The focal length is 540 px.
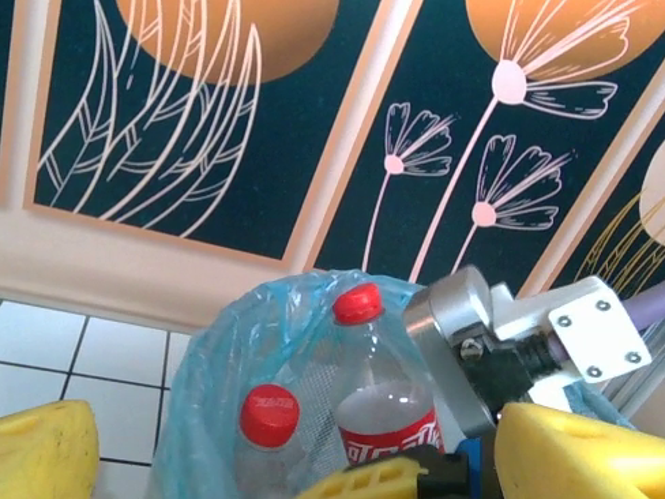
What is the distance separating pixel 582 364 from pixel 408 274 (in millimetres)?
608

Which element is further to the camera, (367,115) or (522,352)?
(367,115)

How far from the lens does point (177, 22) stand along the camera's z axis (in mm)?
531

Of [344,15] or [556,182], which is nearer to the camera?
[344,15]

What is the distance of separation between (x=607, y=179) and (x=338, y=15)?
420mm

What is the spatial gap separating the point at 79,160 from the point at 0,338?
21.4 centimetres

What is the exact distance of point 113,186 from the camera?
60.6 centimetres

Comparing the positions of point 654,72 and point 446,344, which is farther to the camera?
point 654,72

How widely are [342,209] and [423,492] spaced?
51.7 cm

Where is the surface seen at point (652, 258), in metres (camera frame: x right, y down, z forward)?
(0.461, 0.012, 0.815)

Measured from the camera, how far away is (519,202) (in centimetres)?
72.3

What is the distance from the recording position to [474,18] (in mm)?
588

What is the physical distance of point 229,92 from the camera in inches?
22.74

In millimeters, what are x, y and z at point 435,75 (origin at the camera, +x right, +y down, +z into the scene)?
(115, -196, 612)

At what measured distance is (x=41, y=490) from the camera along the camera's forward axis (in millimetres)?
73

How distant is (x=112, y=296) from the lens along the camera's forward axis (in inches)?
26.67

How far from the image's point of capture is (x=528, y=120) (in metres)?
0.664

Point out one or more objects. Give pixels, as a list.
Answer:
- light-blue bag (196,406)
